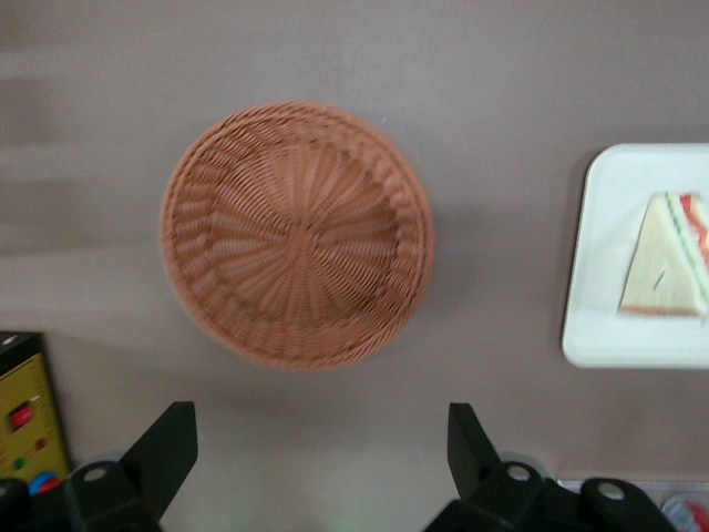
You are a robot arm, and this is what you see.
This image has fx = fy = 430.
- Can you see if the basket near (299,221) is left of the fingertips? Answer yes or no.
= yes
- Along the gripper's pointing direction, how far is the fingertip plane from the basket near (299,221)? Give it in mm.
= 351
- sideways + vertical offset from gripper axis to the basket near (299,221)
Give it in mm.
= 53 to the left, then 54 up
